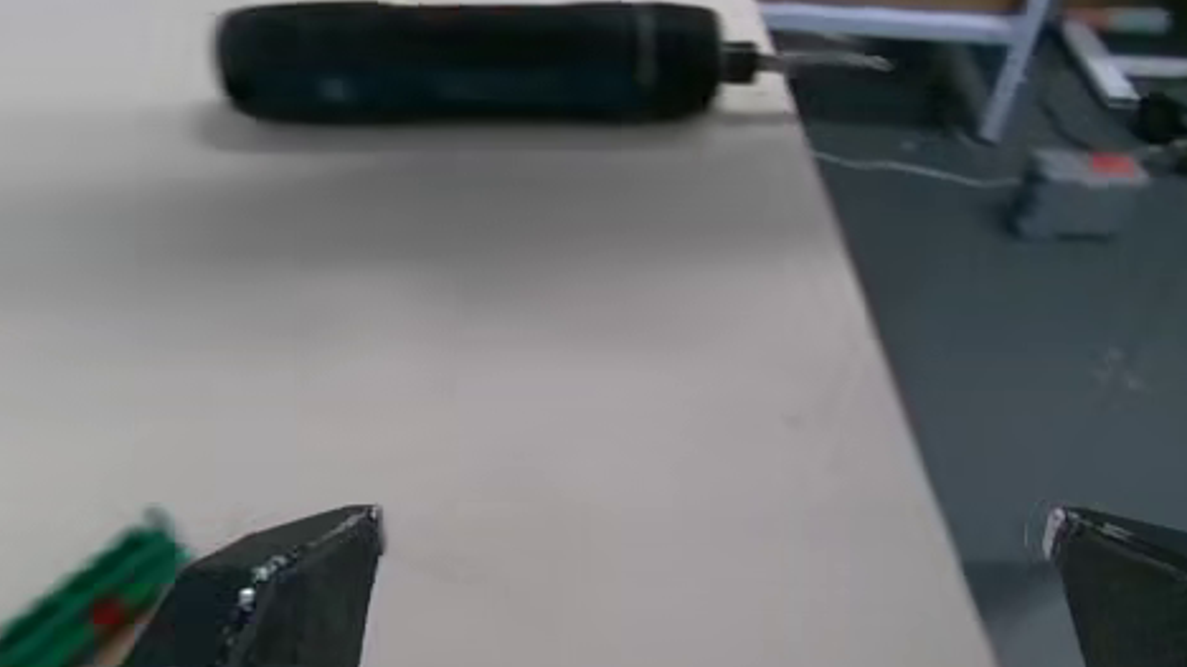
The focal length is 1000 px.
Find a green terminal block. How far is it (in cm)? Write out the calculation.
Pixel: (95, 602)
Endpoints: (58, 586), (103, 644)
Size in pixels = sqrt((103 - 58)^2 + (644 - 586)^2) = 73 px
True size: about 1.5 cm
Distance = focal length * true size / size in pixels = 1000 * 1.5 / 73 = 20.5 cm
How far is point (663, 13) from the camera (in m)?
0.34
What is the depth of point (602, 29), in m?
0.34
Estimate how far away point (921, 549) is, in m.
0.26
